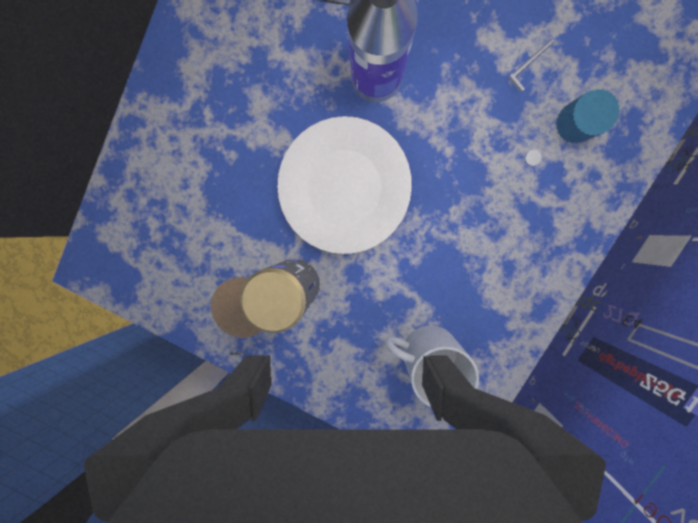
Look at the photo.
Q: Who is nearer to the camera, pixel <100, 140> or the mug at <425, 344>?
A: the mug at <425, 344>
Q: How far away from the viewer does pixel <639, 295> sit?
A: about 46.9 cm
Q: What's the depth of the hex key at <527, 64> in this frame?
A: about 36.6 cm
Q: Tell me the distance from the camera to the plate at <344, 184>.
A: about 39.6 cm
Q: Is the separation between the bottle at <380, 45> and the camera under 66 cm? Write 1 for yes and 0 for no.
A: 1
Q: Say whether the coin at <532, 157> is located less than 20 cm from the camera that shot this. Write 1 for yes and 0 for no.
A: 0
Q: Which object has the greater depth, the cap at <588, 116> or pixel <569, 380>?
A: pixel <569, 380>
